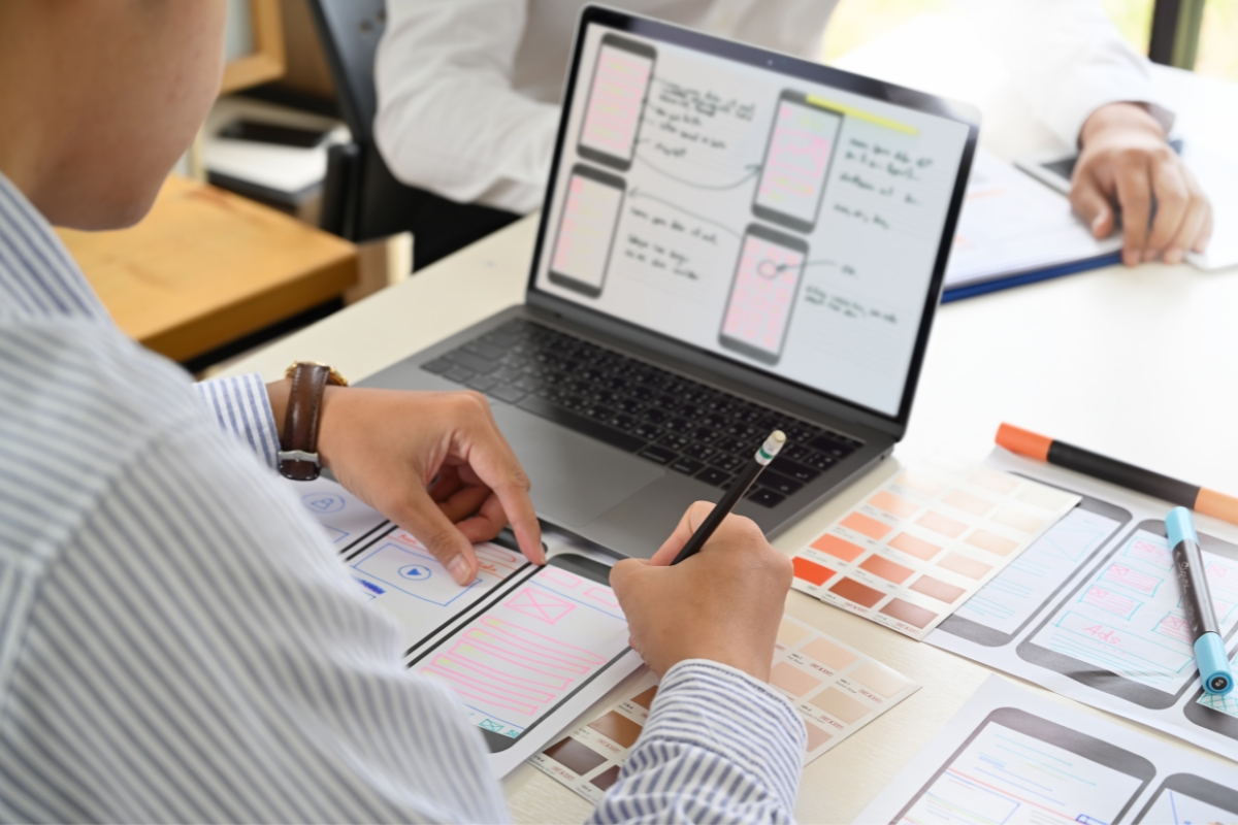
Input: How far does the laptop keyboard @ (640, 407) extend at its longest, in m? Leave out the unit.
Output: 0.264
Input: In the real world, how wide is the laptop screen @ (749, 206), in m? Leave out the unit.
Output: 0.254
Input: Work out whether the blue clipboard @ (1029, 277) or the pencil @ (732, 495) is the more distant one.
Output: blue clipboard
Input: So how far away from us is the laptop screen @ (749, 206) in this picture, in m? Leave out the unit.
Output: 1.126
